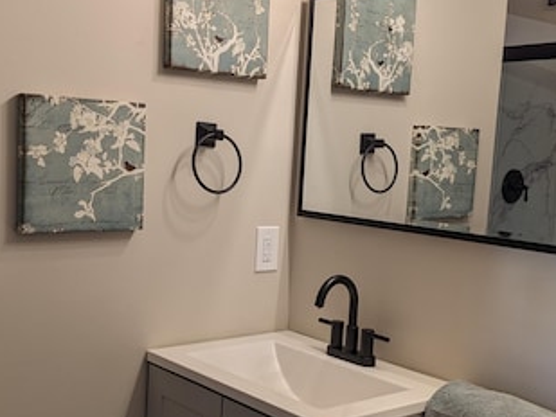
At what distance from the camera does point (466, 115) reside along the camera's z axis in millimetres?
1946

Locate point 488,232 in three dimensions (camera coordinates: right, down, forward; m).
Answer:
(0.50, 0.06, 1.89)

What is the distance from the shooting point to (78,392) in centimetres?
198

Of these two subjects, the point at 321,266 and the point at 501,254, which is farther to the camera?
the point at 321,266

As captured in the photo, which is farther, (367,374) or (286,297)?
(286,297)

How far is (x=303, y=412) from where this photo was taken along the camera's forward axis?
1662 millimetres

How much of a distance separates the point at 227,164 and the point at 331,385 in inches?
26.9

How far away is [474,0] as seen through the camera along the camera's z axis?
75.8 inches

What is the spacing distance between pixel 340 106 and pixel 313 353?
0.71 metres

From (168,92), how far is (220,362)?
2.43 feet

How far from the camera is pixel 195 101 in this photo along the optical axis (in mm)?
2137

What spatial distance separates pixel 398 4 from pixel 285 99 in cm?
45

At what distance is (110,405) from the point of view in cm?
204

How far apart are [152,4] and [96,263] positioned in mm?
685

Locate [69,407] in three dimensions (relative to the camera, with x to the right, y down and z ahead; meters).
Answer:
(-0.53, 0.51, 1.97)

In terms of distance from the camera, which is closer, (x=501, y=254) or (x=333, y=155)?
(x=501, y=254)

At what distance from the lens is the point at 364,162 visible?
221 cm

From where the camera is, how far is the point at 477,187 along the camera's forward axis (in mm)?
1926

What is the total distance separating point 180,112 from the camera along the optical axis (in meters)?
2.11

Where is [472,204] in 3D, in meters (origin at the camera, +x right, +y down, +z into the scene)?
(0.47, -0.01, 1.93)

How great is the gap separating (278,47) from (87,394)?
3.67 feet
